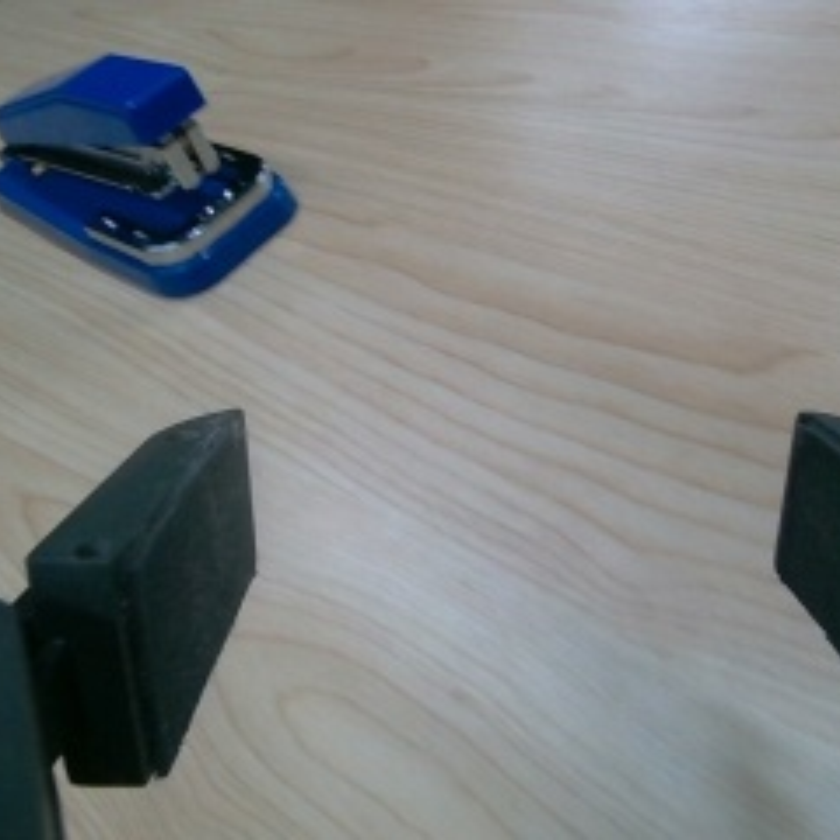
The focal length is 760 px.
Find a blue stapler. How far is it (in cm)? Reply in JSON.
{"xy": [152, 201], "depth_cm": 24.5}
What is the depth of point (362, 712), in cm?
14.4
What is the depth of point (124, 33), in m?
0.398
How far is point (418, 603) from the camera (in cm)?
15.6
